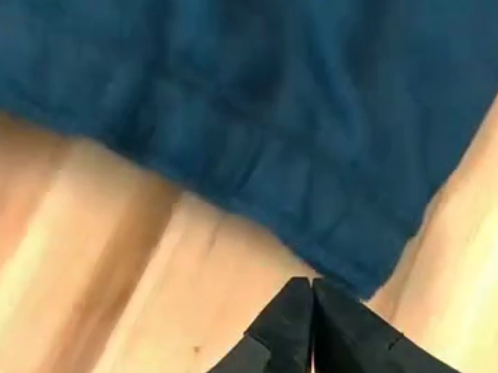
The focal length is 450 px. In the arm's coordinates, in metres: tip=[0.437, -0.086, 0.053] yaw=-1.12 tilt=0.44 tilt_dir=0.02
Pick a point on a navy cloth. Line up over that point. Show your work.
Navy cloth: pixel (291, 86)
Spot straight below the gripper: (271, 281)
Offset right in the picture: about 0.007 m
Offset up in the picture: about 0.074 m
Picture right, in the arm's axes = (cos(yaw), sin(yaw)) = (cos(-1.12), sin(-1.12)) = (0.436, -0.900)
Picture up, in the arm's axes = (-sin(yaw), cos(yaw)) = (0.900, 0.436)
Move = offset right * picture right + offset up * picture up = 0.007 * (0.436, -0.900) + 0.074 * (0.900, 0.436) = (0.070, 0.026) m
Target = tip + move = (0.437, -0.086) + (0.070, 0.026) = (0.507, -0.060) m
Length of the move = sqrt(0.070^2 + 0.026^2) = 0.075 m
Already lined up (within 0.02 m)? 0.075 >= 0.02, so no
